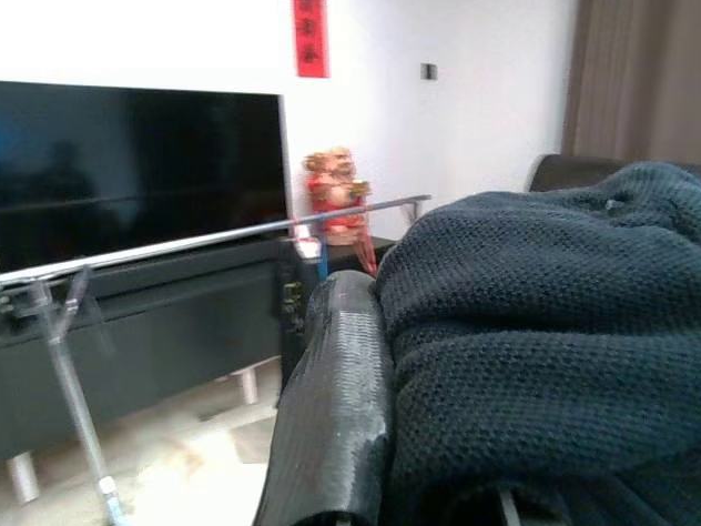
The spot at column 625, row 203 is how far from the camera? Roughly 7.7 cm from the viewpoint.
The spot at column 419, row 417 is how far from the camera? Roughly 6.1 cm from the viewpoint.
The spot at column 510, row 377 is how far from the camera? Roughly 5.7 cm from the viewpoint.
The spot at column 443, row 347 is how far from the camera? Roughly 6.0 cm from the viewpoint.
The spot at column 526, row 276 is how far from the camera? Roughly 6.3 cm from the viewpoint.
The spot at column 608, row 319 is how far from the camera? Roughly 6.1 cm from the viewpoint.
